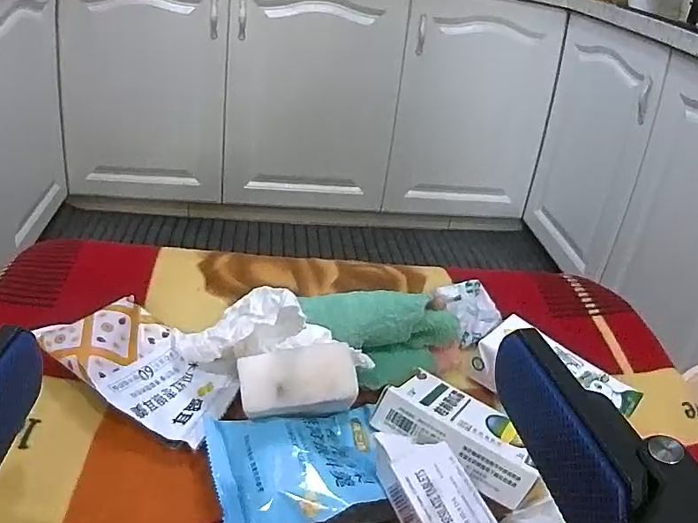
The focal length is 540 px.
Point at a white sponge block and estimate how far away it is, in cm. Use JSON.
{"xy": [303, 379], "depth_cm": 24.7}
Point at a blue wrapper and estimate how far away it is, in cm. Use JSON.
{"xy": [283, 474], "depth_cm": 22.6}
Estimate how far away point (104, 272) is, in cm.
44.4
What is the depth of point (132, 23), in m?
1.317
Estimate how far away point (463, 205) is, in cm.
155.1
